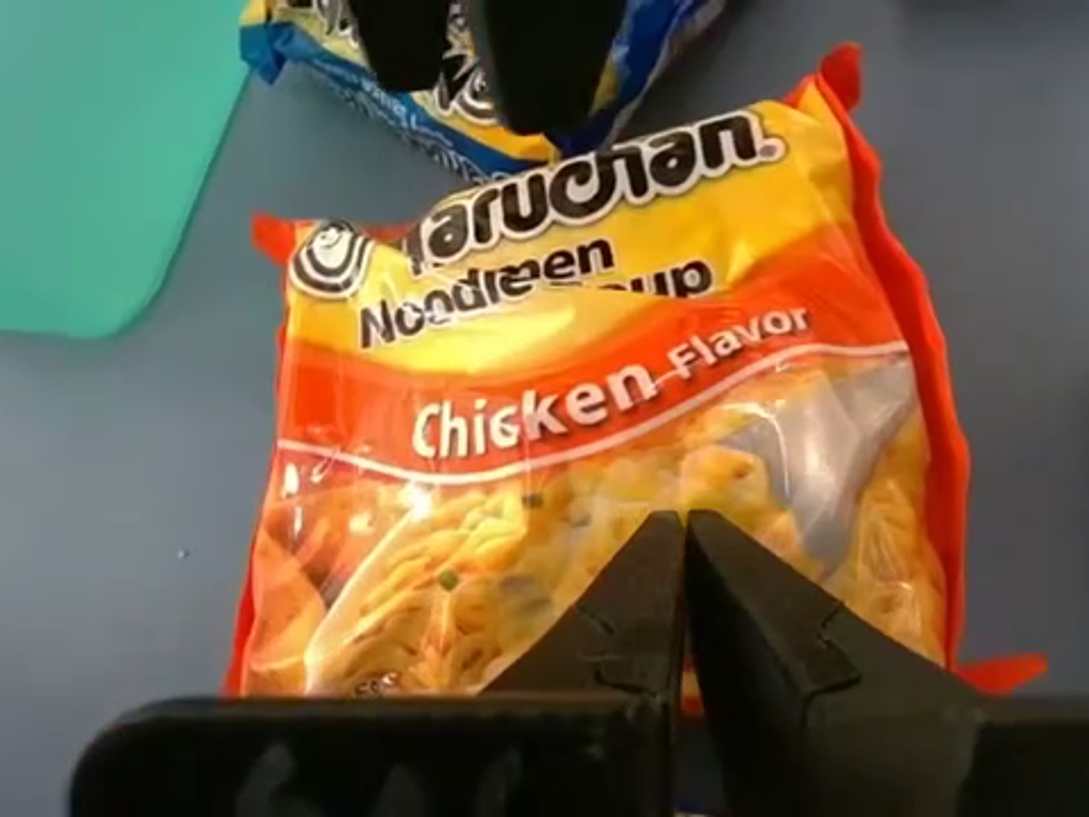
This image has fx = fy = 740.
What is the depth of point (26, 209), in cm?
15.9
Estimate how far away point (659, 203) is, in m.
0.12
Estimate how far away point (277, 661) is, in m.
0.11
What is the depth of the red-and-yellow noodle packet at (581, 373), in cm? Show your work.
Real size ≈ 11.1 cm
Endpoints: (280, 389), (942, 355)
Size in pixels = √((942 - 280)² + (389 - 355)²) = 663 px
Distance from the camera = focal length × real size / size in pixels = 740 × 11.1 / 663 = 12.4 cm
